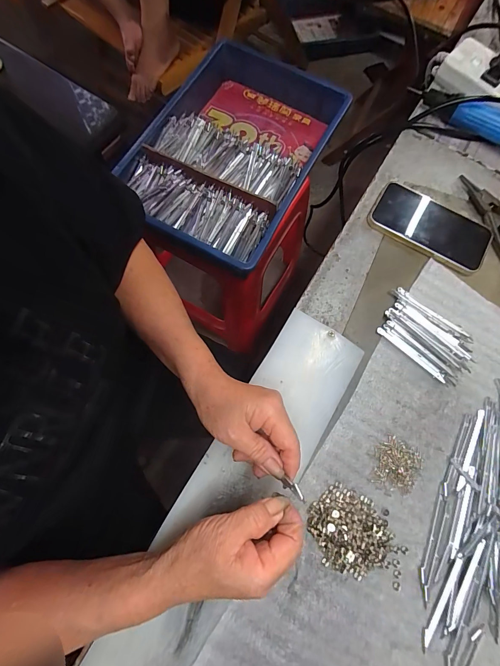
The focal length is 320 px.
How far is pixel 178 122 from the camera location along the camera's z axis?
542 millimetres

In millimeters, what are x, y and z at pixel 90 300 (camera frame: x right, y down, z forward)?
(-130, -27, 258)

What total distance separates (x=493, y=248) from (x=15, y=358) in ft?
1.677

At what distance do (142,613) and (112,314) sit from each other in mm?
232

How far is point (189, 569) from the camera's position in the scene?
22.6 centimetres

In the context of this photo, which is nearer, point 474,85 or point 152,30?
point 474,85

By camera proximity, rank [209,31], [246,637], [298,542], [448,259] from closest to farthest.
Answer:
[298,542], [246,637], [448,259], [209,31]

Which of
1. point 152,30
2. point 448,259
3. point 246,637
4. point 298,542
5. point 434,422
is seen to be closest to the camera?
point 298,542

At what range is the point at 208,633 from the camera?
28.0 centimetres

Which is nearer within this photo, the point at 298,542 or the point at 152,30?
the point at 298,542

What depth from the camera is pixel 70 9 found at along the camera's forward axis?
31.37 inches

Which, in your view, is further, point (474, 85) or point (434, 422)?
point (474, 85)

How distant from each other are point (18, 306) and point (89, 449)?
0.168 m

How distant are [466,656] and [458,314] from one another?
328 millimetres

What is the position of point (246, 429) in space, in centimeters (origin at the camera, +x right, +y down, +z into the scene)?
(-0.3, 8.0, 26.5)

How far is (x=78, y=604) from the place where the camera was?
0.235 m

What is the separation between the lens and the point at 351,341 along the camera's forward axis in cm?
36.1

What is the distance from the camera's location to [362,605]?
29.7cm

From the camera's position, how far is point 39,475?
0.795 ft

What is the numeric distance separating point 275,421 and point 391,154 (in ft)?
1.296

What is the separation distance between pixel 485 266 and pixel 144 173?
516mm

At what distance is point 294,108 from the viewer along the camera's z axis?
2.084 feet

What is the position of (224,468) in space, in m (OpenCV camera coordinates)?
(-0.025, 0.135, 0.317)
